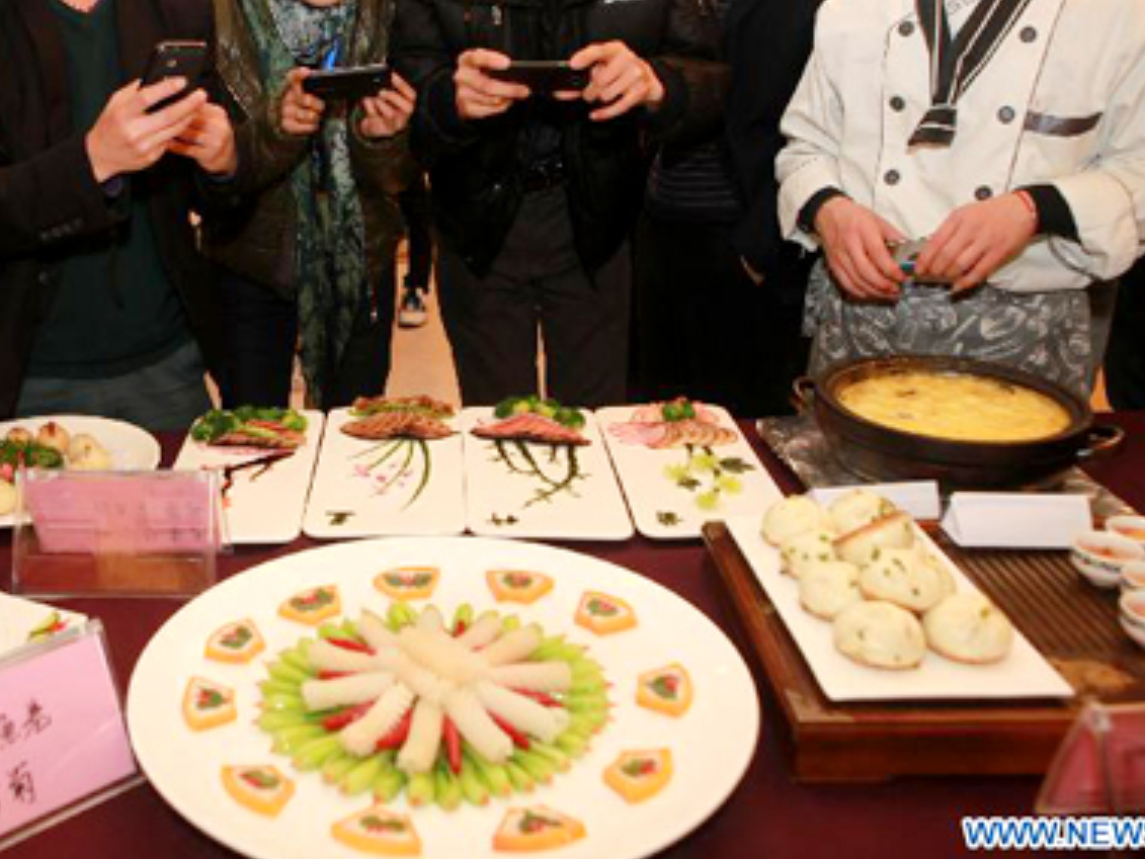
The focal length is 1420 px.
how far between the metal pot located at (949,453) and the man holding smartphone located at (62,122)
Answer:
3.8 feet
Report the depth value at the man holding smartphone located at (62,122).
Answer:
6.2 feet
Give me the range from the camera to the wooden tray located at (973,723).
Answer:
3.6 feet
Report the depth value at the metal pot located at (949,453).
Answer:
4.5 feet
Checking: how far is the spot at pixel (1,92) from the wooden tray located at (973,723)?
Answer:
4.5 feet
